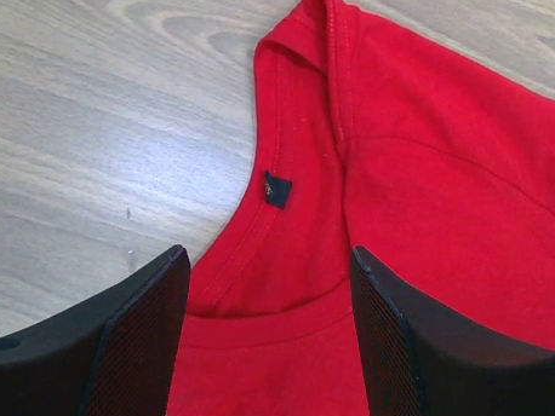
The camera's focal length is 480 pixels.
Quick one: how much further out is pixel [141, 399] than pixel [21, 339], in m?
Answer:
around 0.024 m
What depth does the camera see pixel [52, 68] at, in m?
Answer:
around 0.252 m
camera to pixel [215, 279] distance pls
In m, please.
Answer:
around 0.255 m
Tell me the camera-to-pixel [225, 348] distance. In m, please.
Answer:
around 0.250 m
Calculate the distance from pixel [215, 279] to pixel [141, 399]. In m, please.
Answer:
around 0.151 m
